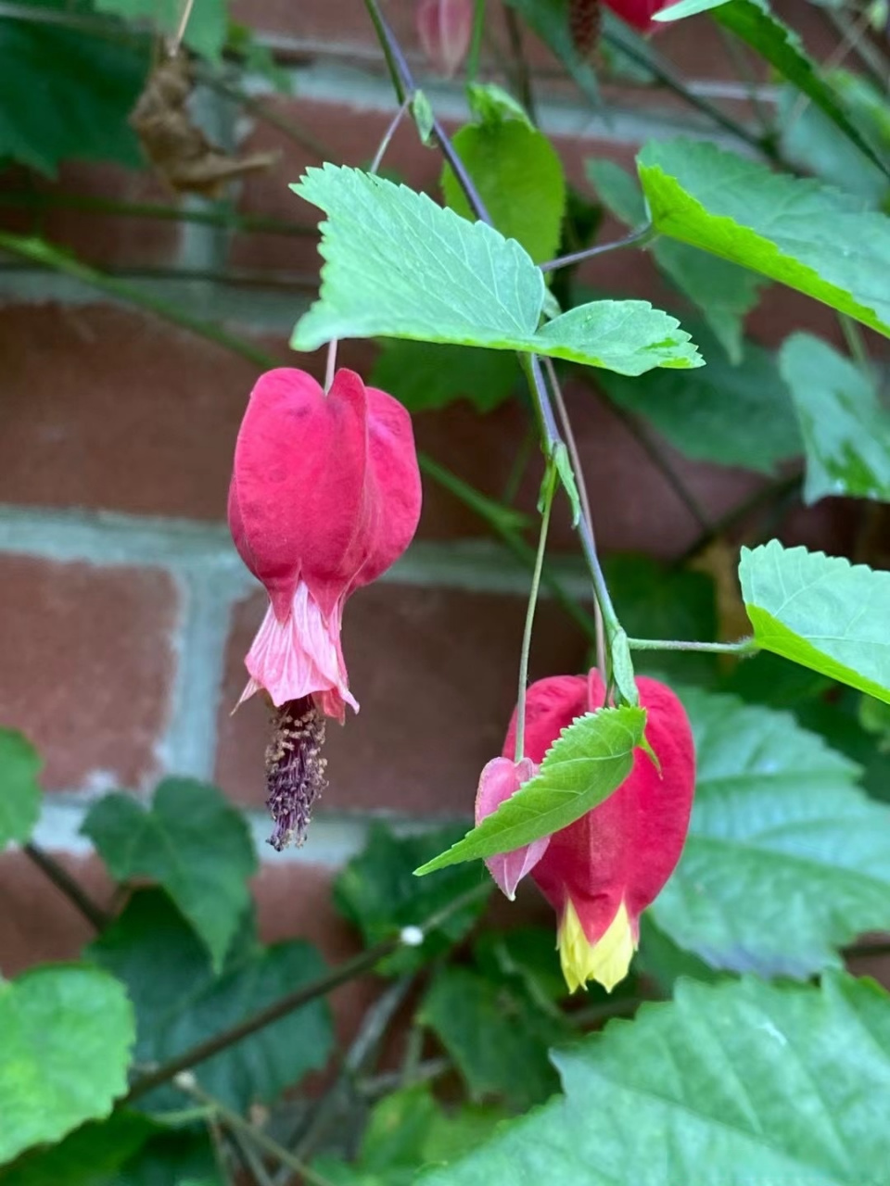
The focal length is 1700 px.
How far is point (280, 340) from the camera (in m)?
0.404
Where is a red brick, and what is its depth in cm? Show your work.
Position in the image: (405, 695)
Opposite edges: (220, 766), (579, 635)
Size in pixels = √((579 - 220)² + (766 - 635)²) = 382 px
True size ≈ 9.3 cm
Distance from the camera = focal length · true size / size in pixels = 1700 · 9.3 / 382 = 41.4 cm
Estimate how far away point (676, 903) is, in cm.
32.1
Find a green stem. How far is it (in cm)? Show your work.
Position in the image: (533, 605)
Opposite edges: (516, 759), (550, 458)
Size in pixels = √((550 - 516)² + (759 - 458)²) = 303 px
True size ≈ 4.1 cm
Distance from the camera = focal length · true size / size in pixels = 1700 · 4.1 / 303 = 23.0 cm
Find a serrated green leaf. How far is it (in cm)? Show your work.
Position in the image: (454, 283)
Opposite edges: (295, 190), (697, 364)
Size in pixels = √((697 - 295)² + (364 - 190)²) = 438 px
True size ≈ 5.1 cm
Distance from the camera = focal length · true size / size in pixels = 1700 · 5.1 / 438 = 19.8 cm
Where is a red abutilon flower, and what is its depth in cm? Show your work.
Position in the image: (314, 551)
Opposite edges: (286, 843), (339, 371)
Size in pixels = √((339 - 286)² + (843 - 371)²) = 475 px
True size ≈ 6.4 cm
Distance from the camera = focal length · true size / size in pixels = 1700 · 6.4 / 475 = 22.9 cm
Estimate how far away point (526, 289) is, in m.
0.209
